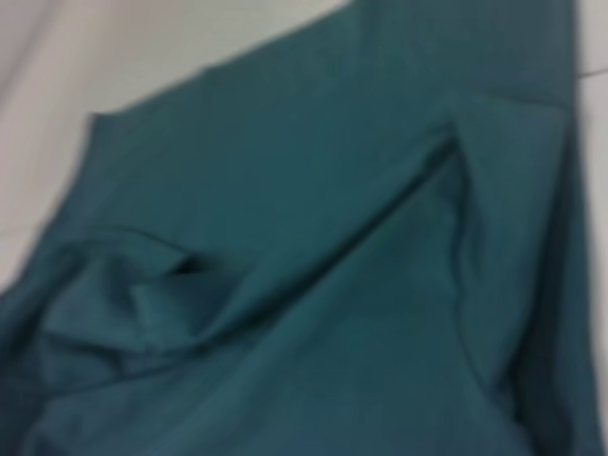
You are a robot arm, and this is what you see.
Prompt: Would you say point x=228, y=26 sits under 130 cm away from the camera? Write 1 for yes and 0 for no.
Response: 1

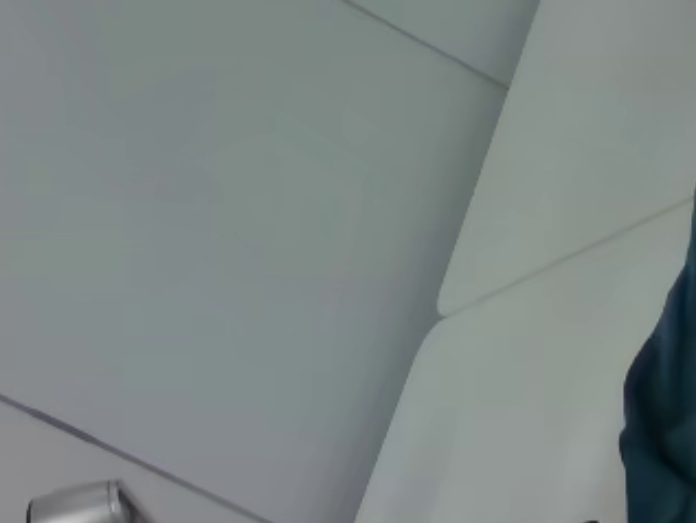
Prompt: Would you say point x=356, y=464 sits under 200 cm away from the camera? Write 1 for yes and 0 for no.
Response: 1

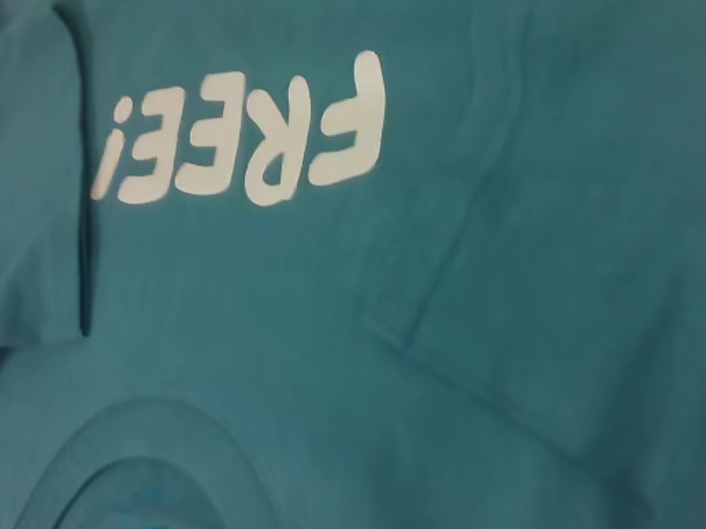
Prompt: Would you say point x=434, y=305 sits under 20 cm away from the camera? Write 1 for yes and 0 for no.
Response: 0

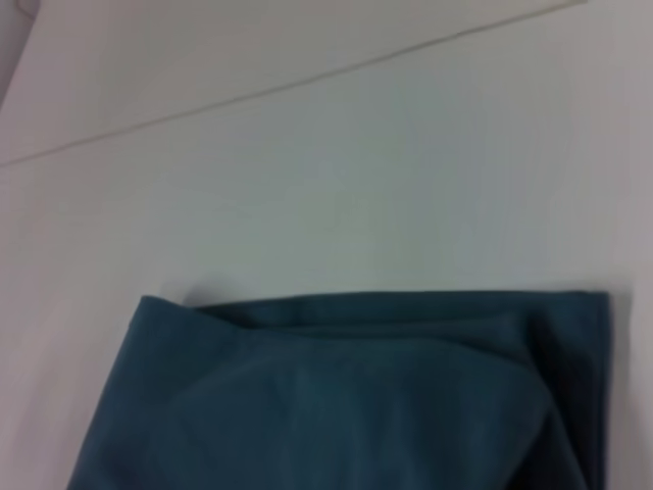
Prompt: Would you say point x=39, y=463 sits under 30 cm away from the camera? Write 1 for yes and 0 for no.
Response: 0

